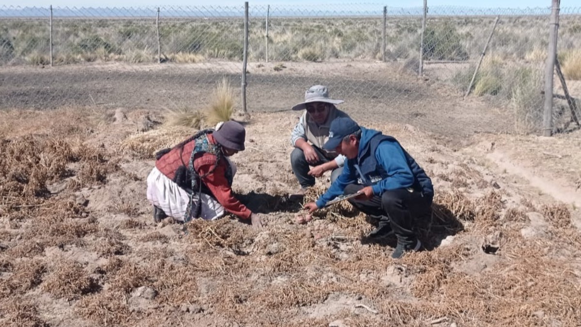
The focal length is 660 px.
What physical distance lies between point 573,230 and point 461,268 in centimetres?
121

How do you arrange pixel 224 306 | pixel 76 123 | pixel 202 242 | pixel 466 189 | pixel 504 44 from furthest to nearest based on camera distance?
pixel 504 44, pixel 76 123, pixel 466 189, pixel 202 242, pixel 224 306

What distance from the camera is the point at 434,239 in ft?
16.5

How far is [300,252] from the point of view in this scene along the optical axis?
472cm

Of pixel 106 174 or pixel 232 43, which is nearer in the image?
pixel 106 174

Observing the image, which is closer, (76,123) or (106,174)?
(106,174)

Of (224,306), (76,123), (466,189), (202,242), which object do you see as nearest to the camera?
(224,306)

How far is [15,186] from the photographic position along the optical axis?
582 cm

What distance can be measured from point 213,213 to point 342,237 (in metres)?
1.02

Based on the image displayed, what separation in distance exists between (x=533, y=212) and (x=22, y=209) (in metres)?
4.21

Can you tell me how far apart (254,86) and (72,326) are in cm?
929

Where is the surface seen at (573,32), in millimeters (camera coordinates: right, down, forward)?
(11376, -5284, 26625)

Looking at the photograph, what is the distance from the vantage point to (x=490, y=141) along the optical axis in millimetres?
7973

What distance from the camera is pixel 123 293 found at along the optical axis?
4.06 m

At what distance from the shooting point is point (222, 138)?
4785mm

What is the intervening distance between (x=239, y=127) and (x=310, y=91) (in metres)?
0.84

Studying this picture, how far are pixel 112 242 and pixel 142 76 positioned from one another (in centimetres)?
957

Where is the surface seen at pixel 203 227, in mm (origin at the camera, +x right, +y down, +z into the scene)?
(-652, 476, 4930)

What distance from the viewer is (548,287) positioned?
4.07 metres

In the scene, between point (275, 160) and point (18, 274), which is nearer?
point (18, 274)

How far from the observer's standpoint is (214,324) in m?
3.76

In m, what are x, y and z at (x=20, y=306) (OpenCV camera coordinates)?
(-1.58, 0.83, 3.86)

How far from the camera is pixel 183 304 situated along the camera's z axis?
3965mm
